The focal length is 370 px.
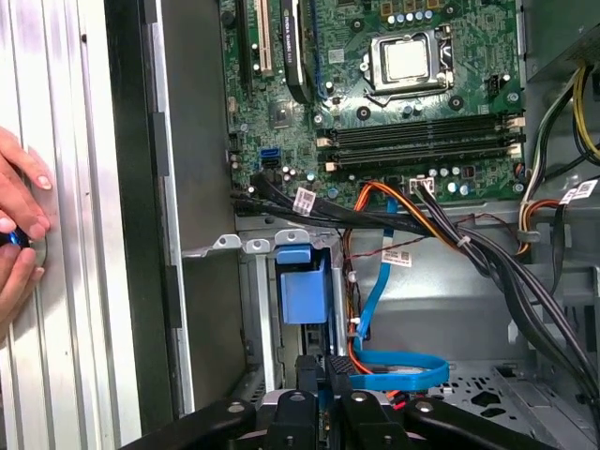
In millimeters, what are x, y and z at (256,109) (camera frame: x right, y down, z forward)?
(-38, -109, 334)

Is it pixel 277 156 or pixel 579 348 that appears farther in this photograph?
pixel 277 156

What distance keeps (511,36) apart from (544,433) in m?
0.293

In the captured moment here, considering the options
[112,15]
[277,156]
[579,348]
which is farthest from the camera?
[277,156]

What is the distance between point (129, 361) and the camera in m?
0.387

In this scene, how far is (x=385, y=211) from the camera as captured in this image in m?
0.300

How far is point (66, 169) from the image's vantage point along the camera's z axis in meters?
0.389

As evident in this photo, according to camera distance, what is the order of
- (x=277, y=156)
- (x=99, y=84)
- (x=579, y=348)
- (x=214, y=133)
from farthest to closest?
(x=99, y=84) → (x=277, y=156) → (x=214, y=133) → (x=579, y=348)

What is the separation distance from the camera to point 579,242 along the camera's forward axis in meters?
0.225

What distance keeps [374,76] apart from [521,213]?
0.162m

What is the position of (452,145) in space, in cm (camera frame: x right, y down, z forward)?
(12.4, -6.8, 29.9)

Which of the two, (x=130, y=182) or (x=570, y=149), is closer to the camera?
(x=130, y=182)

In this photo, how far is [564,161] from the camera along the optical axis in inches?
11.79

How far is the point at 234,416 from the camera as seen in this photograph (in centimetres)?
9.0

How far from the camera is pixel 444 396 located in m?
0.291

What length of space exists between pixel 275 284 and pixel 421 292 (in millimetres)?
185

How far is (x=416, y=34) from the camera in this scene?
0.998 ft

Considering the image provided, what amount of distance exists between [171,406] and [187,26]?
23.3cm

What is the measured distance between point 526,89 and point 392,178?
13.8 centimetres

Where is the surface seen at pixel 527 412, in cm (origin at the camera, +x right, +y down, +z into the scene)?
(15.6, 12.3, 25.0)

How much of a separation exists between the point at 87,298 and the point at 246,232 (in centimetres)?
19.4

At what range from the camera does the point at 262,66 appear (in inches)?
12.51
